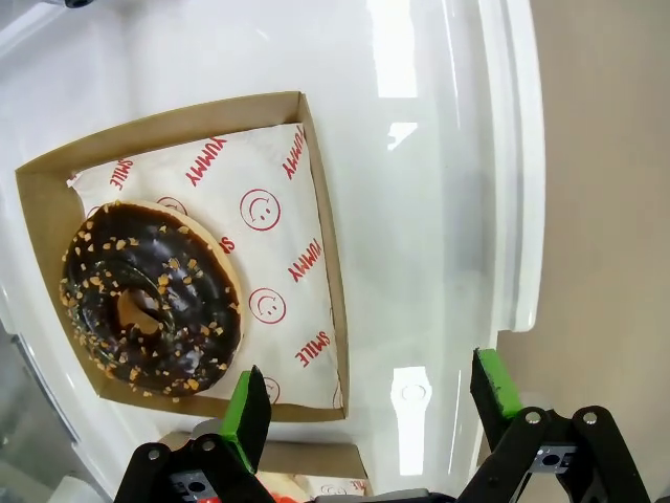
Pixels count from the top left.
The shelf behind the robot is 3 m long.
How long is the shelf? The shelf is 3 m long.
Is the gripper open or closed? The gripper is open.
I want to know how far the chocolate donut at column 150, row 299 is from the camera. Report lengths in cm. 15.4
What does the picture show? A chocolate-glazed donut with orange-brown bits sits on printed paper in a cardboard box on a shiny white surface, with a green-tipped black gripper in front.
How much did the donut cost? Can't tell from the photo.
